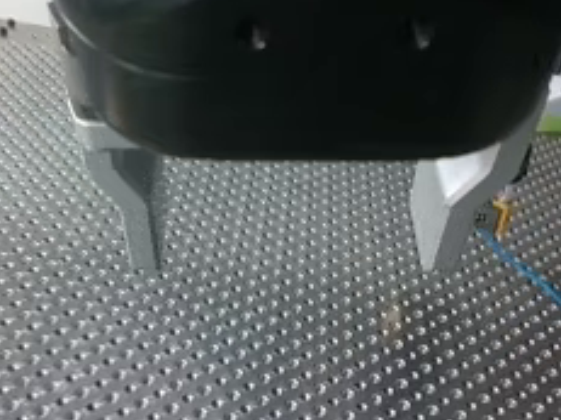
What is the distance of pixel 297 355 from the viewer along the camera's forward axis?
549mm

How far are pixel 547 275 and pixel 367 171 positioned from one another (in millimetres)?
206

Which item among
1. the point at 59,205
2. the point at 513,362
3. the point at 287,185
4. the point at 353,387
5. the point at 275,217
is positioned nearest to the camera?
the point at 353,387

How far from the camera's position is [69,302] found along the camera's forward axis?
0.550 metres

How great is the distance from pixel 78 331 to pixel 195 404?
10.5 centimetres

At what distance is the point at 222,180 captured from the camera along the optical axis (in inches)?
28.57

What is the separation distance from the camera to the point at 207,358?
1.739 feet

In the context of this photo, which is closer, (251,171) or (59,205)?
(59,205)

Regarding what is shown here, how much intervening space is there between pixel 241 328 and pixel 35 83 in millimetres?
428

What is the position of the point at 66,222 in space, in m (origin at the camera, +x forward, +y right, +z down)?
(0.628, -0.185, 0.010)

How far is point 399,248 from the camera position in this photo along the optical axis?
2.242 ft

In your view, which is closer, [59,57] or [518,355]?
[518,355]

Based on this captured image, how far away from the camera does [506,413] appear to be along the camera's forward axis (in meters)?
0.540

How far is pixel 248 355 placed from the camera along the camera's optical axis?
0.539 metres

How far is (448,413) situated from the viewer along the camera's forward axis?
52.9 cm

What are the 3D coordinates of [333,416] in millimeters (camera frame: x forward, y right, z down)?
(508, 36, 141)

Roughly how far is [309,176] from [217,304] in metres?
0.226

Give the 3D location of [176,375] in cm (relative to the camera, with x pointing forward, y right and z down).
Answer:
(51.2, -7.3, 11.5)

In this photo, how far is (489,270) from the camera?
679mm

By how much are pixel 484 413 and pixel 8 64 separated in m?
0.640

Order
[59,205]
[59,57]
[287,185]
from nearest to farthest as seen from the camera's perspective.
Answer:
1. [59,205]
2. [287,185]
3. [59,57]

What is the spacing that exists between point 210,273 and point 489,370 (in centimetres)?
23.1
